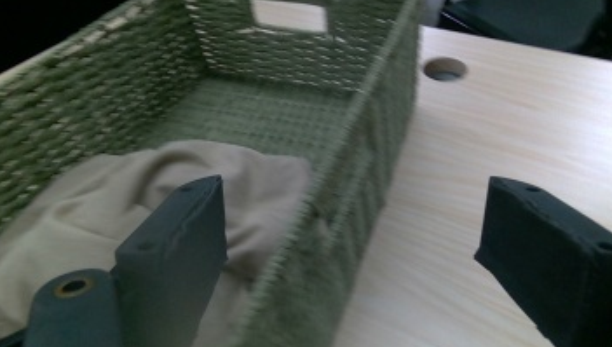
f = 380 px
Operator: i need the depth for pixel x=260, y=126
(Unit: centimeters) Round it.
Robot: 39 centimeters
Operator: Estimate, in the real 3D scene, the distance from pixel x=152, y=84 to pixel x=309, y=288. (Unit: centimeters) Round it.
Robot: 31 centimeters
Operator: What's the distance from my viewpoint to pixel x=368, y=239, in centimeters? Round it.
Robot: 28 centimeters
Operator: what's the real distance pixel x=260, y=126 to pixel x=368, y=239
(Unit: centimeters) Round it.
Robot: 18 centimeters
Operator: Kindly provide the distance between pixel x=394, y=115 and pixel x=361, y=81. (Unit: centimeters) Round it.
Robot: 11 centimeters
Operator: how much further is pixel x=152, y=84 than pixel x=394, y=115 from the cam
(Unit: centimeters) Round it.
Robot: 11 centimeters
